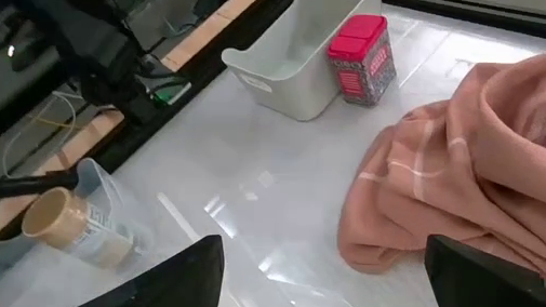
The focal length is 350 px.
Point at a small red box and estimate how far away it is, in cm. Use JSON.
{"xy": [359, 52], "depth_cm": 36.7}
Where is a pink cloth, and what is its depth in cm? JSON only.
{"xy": [498, 171], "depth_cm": 23.3}
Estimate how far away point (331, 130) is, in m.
0.435
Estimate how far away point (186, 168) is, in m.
0.497
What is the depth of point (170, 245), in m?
0.432
